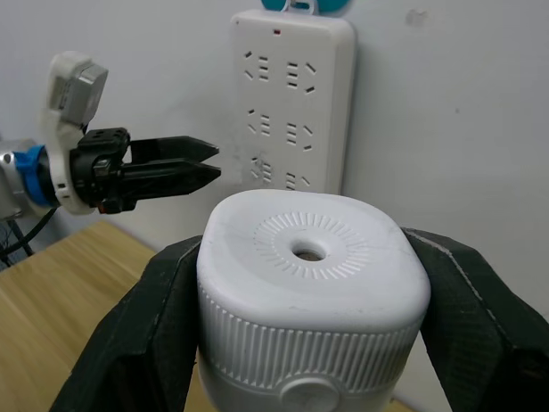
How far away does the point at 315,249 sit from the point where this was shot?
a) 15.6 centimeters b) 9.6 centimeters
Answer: b)
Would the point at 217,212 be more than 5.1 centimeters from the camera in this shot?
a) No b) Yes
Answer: b)
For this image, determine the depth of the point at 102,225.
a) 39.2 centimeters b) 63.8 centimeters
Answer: b)
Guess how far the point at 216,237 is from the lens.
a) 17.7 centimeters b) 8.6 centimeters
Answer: b)
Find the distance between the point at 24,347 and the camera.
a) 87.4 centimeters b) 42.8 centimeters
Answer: b)
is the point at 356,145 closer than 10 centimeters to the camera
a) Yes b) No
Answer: b)
